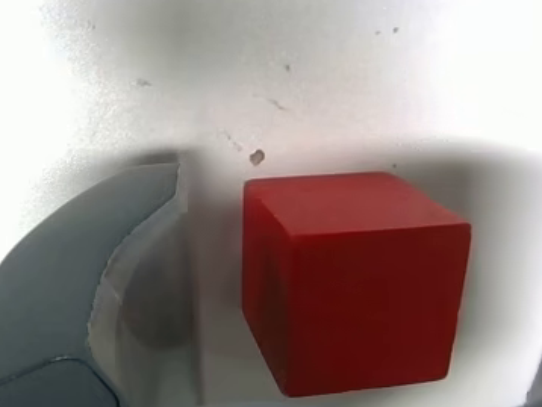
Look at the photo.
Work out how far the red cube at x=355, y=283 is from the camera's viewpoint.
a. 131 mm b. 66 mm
a. 131 mm
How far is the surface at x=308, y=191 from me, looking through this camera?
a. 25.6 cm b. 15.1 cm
b. 15.1 cm
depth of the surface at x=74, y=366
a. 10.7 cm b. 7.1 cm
b. 7.1 cm
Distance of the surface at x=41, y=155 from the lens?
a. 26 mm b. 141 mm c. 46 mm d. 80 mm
b. 141 mm
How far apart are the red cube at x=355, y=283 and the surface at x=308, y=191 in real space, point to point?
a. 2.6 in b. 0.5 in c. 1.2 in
c. 1.2 in
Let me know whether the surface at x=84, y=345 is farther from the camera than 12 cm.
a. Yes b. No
b. No
